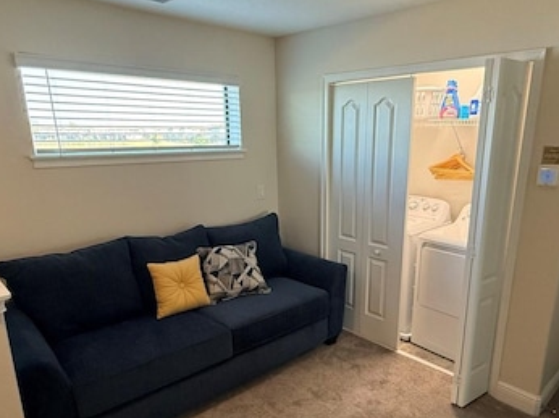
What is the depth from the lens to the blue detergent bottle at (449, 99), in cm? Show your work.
Edges: (452, 79), (448, 118)
Physical size across the view: about 32.0 cm
Size in the image = sqrt((452 - 448)^2 + (118 - 79)^2) = 39 px
Focal length: about 410 px
Distance = focal length * physical size / size in the image = 410 * 32.0 / 39 = 336.4 cm
